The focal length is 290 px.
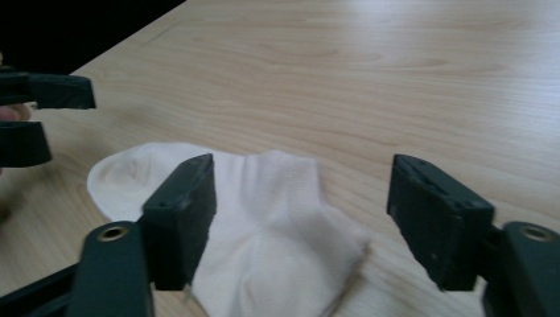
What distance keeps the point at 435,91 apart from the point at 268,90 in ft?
0.43

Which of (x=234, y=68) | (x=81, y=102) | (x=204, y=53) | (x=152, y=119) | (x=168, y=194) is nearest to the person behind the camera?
(x=168, y=194)

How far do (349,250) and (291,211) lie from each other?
0.110 ft

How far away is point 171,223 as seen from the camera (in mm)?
64

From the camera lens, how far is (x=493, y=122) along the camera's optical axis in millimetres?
168

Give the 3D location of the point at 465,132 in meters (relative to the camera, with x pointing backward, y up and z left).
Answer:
(-0.167, 0.015, -0.109)

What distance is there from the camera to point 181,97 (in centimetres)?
28.5

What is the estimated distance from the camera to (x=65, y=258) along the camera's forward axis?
0.18 m

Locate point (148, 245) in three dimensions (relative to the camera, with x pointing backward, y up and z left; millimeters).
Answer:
(-65, -20, 30)

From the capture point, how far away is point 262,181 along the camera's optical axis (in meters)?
0.16

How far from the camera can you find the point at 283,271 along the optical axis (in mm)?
134

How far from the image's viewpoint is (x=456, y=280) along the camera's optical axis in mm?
68

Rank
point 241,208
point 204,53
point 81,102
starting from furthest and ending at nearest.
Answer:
1. point 204,53
2. point 81,102
3. point 241,208

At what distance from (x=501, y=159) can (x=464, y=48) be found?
0.12 meters

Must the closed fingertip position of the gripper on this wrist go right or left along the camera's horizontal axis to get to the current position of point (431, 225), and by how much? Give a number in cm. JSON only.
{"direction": "right", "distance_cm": 3.0}

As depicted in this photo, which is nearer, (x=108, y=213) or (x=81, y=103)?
(x=108, y=213)

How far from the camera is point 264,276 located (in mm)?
133

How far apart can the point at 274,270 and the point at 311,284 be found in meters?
0.02

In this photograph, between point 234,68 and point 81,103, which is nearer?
point 81,103

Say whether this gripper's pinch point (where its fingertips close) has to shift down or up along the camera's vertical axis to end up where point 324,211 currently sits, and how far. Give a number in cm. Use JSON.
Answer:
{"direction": "down", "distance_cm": 2.0}

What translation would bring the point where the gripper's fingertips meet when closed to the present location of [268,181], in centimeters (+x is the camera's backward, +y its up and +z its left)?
(-4.8, -0.7, 1.5)

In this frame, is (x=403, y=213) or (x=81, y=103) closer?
(x=403, y=213)

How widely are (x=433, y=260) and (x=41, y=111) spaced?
44.7 centimetres

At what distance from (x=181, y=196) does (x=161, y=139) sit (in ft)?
0.63

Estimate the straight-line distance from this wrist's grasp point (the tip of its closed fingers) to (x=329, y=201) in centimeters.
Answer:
5.4

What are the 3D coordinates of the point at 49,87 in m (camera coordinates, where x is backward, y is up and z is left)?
(-0.205, 0.051, 0.166)

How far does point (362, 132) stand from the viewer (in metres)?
0.19
